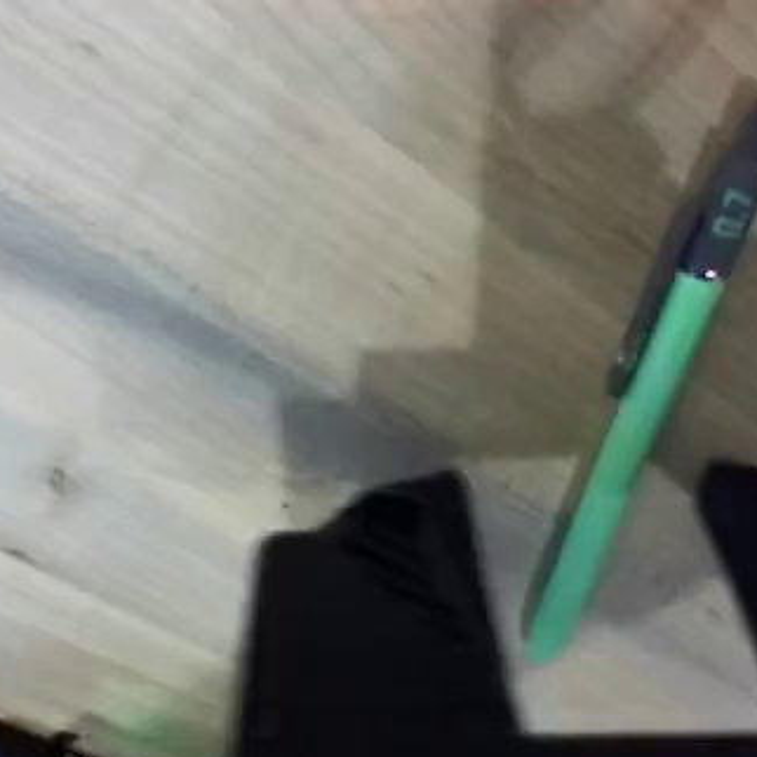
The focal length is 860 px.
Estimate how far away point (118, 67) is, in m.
0.16
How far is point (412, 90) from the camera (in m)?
0.16
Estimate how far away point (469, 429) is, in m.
0.20
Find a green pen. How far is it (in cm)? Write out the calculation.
Pixel: (692, 266)
Edge pixels: (614, 363), (678, 392)
Apparent size = sqrt((678 - 614)**2 + (392 - 363)**2) = 70 px
Real size ~ 1.5 cm
Depth = focal length * real size / apparent size = 860 * 1.5 / 70 = 18.4 cm
